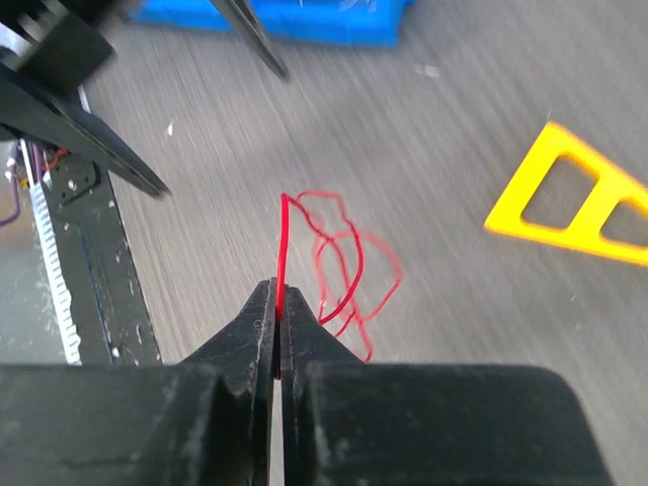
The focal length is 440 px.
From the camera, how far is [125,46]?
1.812ft

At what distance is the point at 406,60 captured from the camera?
0.430 meters

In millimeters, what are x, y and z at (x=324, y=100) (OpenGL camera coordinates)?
(-1, 146, -450)

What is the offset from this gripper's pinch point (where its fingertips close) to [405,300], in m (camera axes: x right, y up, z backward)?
(0.087, -0.033, -0.246)

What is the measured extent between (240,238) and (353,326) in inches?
5.86

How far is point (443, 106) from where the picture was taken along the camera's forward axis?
1.351 ft

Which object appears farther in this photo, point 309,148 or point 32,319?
point 32,319

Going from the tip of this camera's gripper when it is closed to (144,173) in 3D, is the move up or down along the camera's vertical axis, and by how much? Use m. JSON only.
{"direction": "up", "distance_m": 0.055}

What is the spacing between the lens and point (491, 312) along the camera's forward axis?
0.372 m

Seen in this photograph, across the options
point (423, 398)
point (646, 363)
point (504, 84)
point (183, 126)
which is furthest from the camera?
point (183, 126)

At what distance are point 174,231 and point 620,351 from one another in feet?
1.387

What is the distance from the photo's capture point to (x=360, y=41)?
0.419 metres

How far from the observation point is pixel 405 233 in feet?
1.325

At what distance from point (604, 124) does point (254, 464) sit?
40.6 centimetres

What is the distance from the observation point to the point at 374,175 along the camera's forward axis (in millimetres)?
422

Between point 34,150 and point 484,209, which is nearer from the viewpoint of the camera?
point 484,209

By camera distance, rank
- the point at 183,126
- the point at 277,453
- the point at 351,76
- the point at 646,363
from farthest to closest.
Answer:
the point at 183,126 > the point at 351,76 > the point at 646,363 > the point at 277,453

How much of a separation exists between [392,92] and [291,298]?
0.352 meters

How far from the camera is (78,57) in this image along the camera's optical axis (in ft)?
0.724

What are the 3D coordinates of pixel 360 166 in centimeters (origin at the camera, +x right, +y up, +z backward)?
(3.4, 7.4, -42.7)

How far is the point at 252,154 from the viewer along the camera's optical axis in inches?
18.35

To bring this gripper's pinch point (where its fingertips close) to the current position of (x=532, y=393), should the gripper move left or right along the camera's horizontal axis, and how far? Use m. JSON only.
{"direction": "right", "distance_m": 0.032}

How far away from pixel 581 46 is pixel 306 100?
246 millimetres

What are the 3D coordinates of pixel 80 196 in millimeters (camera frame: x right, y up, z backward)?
(-310, 59, -530)

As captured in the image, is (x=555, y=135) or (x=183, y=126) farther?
(x=183, y=126)

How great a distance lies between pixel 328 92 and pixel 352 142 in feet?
0.205

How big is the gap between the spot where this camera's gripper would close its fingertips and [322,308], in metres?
0.271
